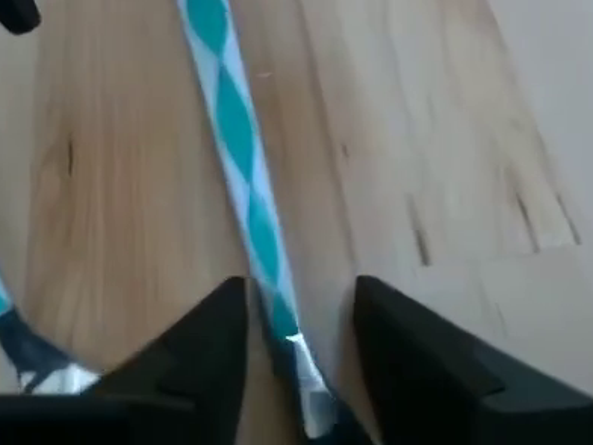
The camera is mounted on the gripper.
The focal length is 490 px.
Tell me which of point (15, 365) and point (276, 111) is more distant from the lens.
A) point (15, 365)
B) point (276, 111)
B) point (276, 111)
how far apart point (15, 365) and point (179, 282)
A) 2.8 inches
B) 1.4 inches
B) 1.4 inches
Report the depth value at point (179, 282).
A) 9.0 inches
B) 5.9 inches
C) 3.9 inches
C) 3.9 inches
Quick one: depth of point (141, 301)?
A) 3.8 inches
B) 6.3 inches
C) 2.3 inches
A) 3.8 inches
How much is the distance from point (220, 144) to point (276, 111) in inches?
0.6 inches.
